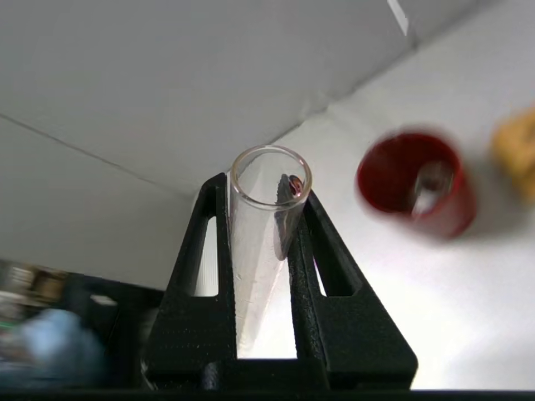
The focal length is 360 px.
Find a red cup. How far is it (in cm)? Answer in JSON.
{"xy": [396, 157], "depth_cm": 32.4}
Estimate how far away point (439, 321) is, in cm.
31.5
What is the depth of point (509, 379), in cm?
27.1
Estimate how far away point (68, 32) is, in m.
0.36
